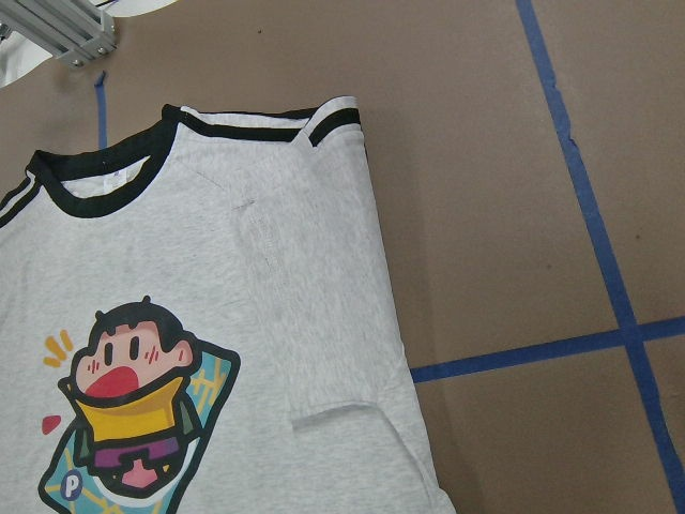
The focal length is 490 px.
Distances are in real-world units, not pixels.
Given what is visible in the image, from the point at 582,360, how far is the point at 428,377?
9.6 centimetres

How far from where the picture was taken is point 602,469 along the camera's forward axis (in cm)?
28.9

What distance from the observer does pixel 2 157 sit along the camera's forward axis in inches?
21.16

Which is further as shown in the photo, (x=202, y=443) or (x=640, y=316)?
(x=202, y=443)

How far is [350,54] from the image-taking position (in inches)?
16.22

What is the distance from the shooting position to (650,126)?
1.049 feet

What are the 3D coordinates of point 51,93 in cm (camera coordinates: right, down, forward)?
(-31.4, -17.4, 53.0)

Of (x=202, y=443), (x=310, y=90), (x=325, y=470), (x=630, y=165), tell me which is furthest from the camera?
(x=310, y=90)

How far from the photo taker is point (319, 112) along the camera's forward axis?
0.368 meters

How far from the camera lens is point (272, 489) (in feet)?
1.157

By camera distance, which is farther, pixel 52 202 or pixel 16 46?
pixel 16 46

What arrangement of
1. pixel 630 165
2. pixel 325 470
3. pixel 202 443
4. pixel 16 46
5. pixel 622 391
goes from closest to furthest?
1. pixel 622 391
2. pixel 630 165
3. pixel 325 470
4. pixel 202 443
5. pixel 16 46

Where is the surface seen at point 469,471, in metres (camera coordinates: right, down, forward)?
(0.079, 0.137, 0.313)

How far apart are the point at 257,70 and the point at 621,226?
0.320 metres

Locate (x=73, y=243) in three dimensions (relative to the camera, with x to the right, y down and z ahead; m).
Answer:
(-0.258, -0.011, 0.472)

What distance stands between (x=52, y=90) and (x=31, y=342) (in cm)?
26.8

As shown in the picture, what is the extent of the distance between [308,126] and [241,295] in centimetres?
14.2

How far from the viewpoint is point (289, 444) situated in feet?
1.168

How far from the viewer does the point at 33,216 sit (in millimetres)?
498

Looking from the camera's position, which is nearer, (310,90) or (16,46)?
(310,90)

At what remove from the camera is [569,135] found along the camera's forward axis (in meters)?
0.336

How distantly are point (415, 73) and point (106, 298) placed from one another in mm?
329
